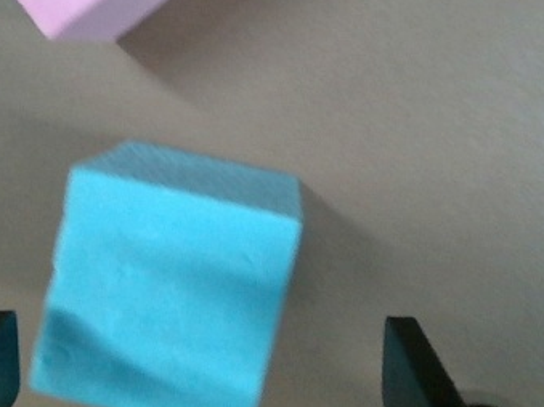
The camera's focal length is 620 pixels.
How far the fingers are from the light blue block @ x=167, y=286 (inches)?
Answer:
0.8
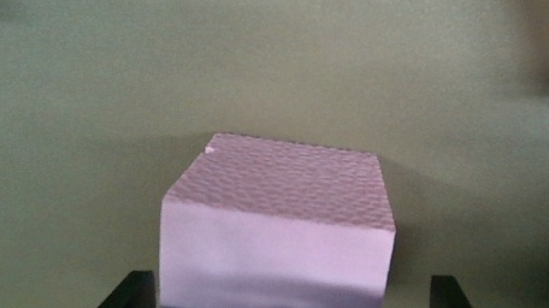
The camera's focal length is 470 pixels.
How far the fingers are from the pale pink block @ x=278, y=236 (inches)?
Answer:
2.3
